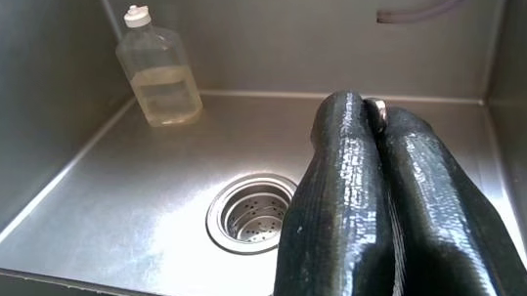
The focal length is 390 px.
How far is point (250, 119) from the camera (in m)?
0.55
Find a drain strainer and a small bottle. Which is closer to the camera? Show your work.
Drain strainer: at (246, 213), depth ≈ 43.6 cm
Small bottle: at (151, 52), depth ≈ 49.4 cm
Comparison: 43.6 < 49.4
Answer: drain strainer
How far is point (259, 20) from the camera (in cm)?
51.1
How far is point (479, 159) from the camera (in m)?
0.44
